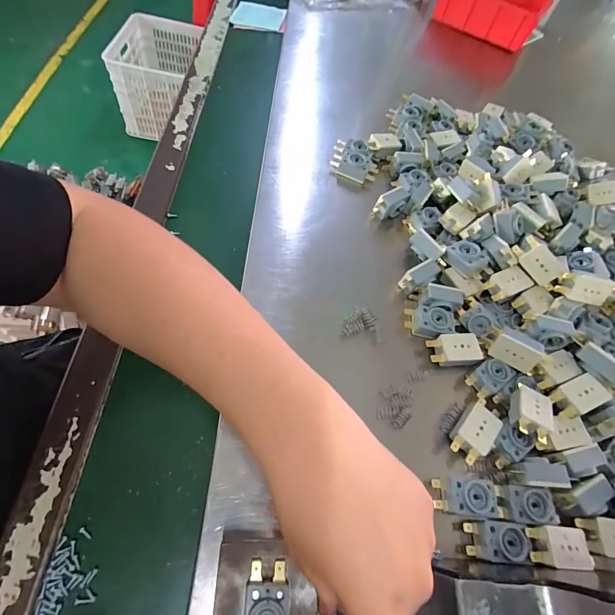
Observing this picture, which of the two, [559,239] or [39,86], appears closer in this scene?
[559,239]

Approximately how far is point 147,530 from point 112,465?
2.30 inches

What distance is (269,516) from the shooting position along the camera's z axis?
27.0 centimetres

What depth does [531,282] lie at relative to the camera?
1.218 feet

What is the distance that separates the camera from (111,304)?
245 mm

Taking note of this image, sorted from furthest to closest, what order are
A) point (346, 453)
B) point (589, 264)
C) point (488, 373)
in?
point (589, 264)
point (488, 373)
point (346, 453)

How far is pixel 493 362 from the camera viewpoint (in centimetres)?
34.5

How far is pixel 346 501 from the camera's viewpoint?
0.184m

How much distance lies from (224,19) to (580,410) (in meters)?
0.799

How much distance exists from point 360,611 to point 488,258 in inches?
12.88

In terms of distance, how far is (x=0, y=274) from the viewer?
21.4cm

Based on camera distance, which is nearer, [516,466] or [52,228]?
[52,228]

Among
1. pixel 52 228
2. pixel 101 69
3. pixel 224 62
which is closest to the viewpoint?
pixel 52 228

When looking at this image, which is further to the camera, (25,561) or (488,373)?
(488,373)

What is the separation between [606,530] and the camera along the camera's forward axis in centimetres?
29.0

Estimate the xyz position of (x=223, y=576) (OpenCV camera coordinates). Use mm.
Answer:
(-53, 170, 230)

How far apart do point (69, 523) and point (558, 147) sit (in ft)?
2.267

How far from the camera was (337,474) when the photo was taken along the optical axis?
0.611 feet

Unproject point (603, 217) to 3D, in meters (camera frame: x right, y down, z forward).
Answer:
(0.347, -0.105, 0.430)

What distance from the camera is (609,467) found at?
0.313 metres

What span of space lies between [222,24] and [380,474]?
2.571 feet

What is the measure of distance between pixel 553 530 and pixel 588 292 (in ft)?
0.719

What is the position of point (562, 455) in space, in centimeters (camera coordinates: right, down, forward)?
(21.3, 12.4, 30.9)
